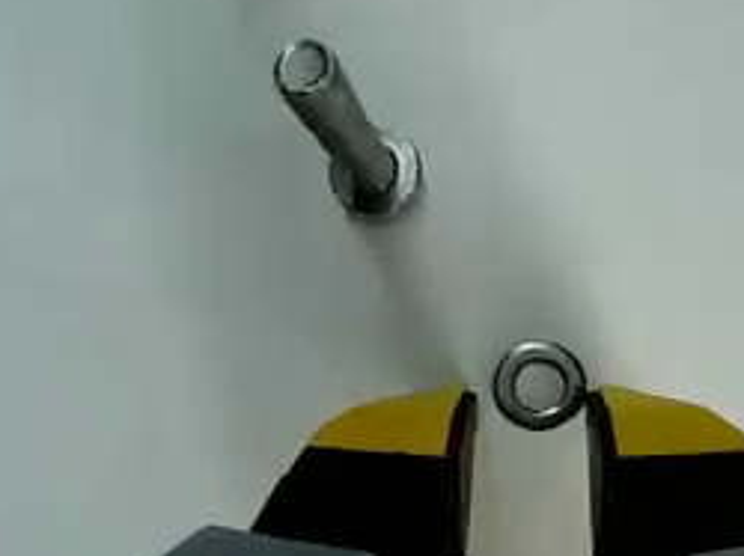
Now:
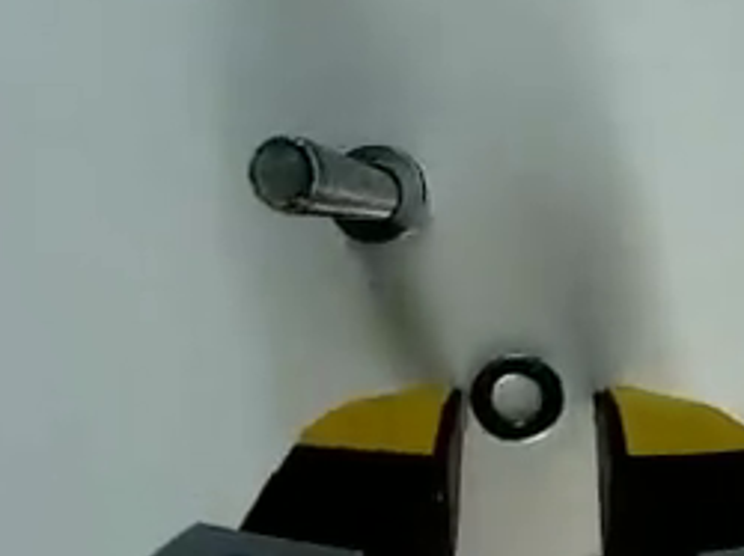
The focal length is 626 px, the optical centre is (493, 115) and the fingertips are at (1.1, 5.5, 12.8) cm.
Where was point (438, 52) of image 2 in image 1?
[409, 60]
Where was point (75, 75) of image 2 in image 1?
[70, 127]
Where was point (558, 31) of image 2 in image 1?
[511, 31]
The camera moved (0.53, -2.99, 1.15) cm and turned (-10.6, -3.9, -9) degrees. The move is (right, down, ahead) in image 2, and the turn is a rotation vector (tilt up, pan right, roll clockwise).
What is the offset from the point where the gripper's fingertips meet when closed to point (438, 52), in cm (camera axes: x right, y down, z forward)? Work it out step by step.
Match in image 1: (409, 60)
Lens distortion: small
Corrected for the turn = (409, 60) rotated by (10.6, 3.9, 9) degrees = (469, -69)
Shift in y = -69 - 52 = -121 px
Pixels from centre = -69 - 115 = -184 px
Depth = (focal length * move down - pixels from centre * move ahead) / shift = (626 * (-2.99) - (-184) * 1.15) / (-121) = (-1871.74 - (-211.6)) / (-121) = -1660.14 / (-121) = 13.7 cm
Right of the camera = (x - centre x) * depth / focal length = (438 - 493) * 13.7 / 626 = -1.2 cm
Down from the camera = (y - centre y) * depth / focal length = (52 - 115) * 13.7 / 626 = -1.4 cm
Offset = (right, down, depth) - fingertips = (-1.2, -1.4, 13.7) - (1.1, 5.5, 12.8) = (-2.3, -6.9, 0.9) cm
Between the fingers? no
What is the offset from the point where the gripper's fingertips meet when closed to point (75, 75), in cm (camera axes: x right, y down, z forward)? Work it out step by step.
Match in image 1: (70, 127)
Lens distortion: large, but it mostly cancels out here
Corrected for the turn = (70, 127) rotated by (10.6, 3.9, 9) degrees = (133, -50)
Shift in y = -50 - 75 = -125 px
Pixels from centre = -50 - 115 = -165 px
Depth = (focal length * move down - pixels from centre * move ahead) / shift = (626 * (-2.99) - (-165) * 1.15) / (-125) = (-1871.74 - (-189.75)) / (-125) = -1681.99 / (-125) = 13.5 cm
Right of the camera ~ -10.8 cm
Down from the camera ~ -1.0 cm
Offset = (right, down, depth) - fingertips = (-10.8, -1.0, 13.5) - (1.1, 5.5, 12.8) = (-11.9, -6.5, 0.7) cm
Between the fingers? no
